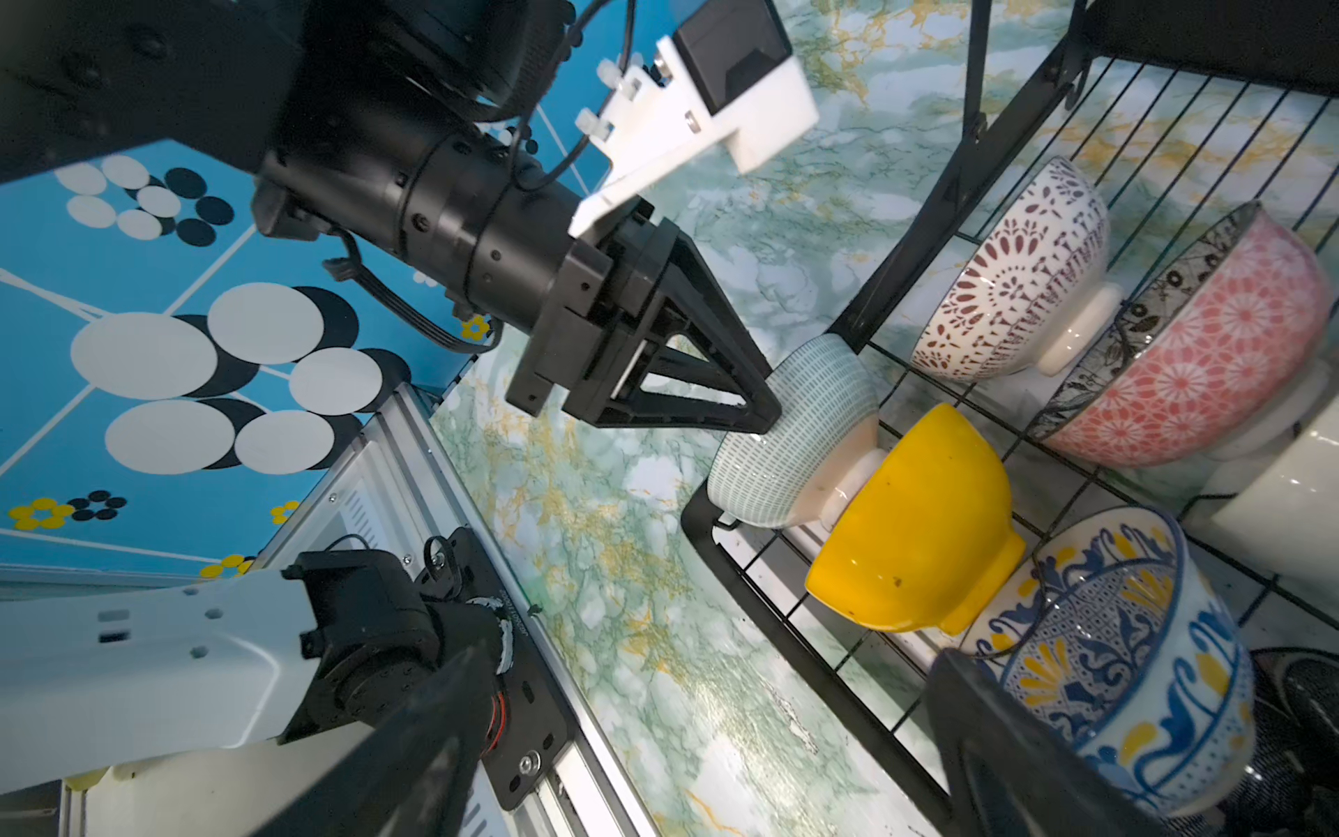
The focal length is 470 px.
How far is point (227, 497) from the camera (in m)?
0.470
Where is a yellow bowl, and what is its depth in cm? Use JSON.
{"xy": [922, 520], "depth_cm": 19.0}
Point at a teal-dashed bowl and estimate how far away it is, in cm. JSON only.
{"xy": [798, 426], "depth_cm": 22.1}
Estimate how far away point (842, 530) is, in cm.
19.4
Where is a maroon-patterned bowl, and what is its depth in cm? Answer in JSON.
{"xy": [1029, 276], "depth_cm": 20.2}
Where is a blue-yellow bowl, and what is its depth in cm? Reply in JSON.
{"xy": [1116, 637], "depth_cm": 20.3}
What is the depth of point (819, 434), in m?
0.220
